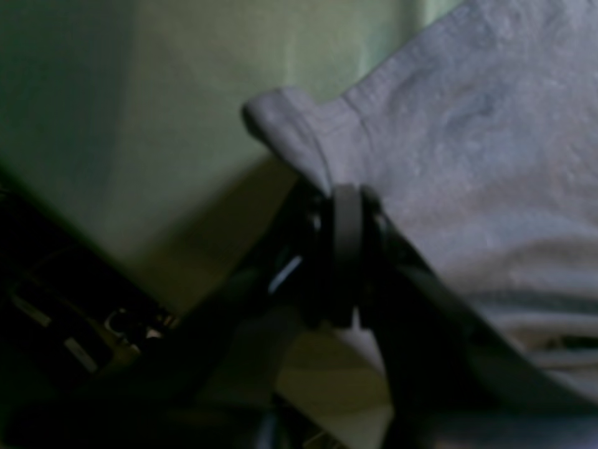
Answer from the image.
### Verify: the surface at column 550, row 122 has smaller depth from the camera than the surface at column 174, row 221.
No.

### Which is further into the scene, the surface at column 534, row 182 or the surface at column 224, row 91? Tell me briefly.
The surface at column 534, row 182, by depth.

### Determine the distance from the surface at column 224, row 91 to the surface at column 181, row 248. Tell me briefly.
8.8 centimeters or so.

### Which is nearer to us in this shot, the surface at column 270, row 82 or the surface at column 448, row 39? Tell me briefly.
The surface at column 270, row 82, it seems.

### distance from camera to the surface at column 181, row 248? Tell me briefly.
Close to 17.2 centimeters.

### Report the point-to-point distance between the surface at column 448, row 39 and the surface at column 270, row 82. Tell me briefly.
13.6 centimeters

### I want to know how far the surface at column 550, row 122 is from the surface at column 534, row 182. Tell me briefly.
Close to 5.2 centimeters.

